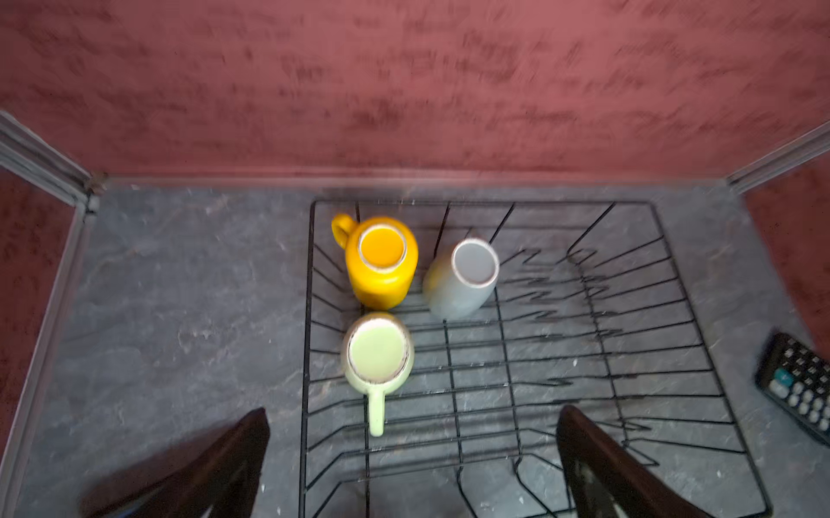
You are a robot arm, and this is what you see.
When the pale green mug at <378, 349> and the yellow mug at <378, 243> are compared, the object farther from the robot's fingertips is the yellow mug.
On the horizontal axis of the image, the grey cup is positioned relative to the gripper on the right.
